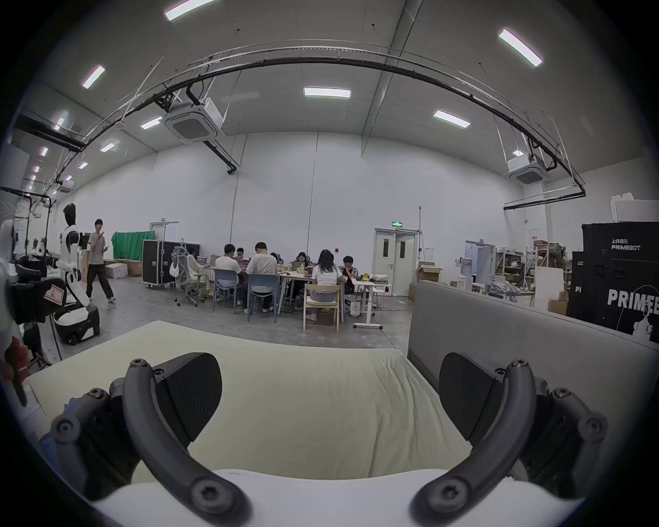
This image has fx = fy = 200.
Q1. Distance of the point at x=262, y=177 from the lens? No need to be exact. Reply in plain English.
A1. Maybe 5.8 meters.

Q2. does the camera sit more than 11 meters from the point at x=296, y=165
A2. Nope.

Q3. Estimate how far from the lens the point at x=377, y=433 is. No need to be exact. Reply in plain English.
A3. 0.5 meters, roughly.

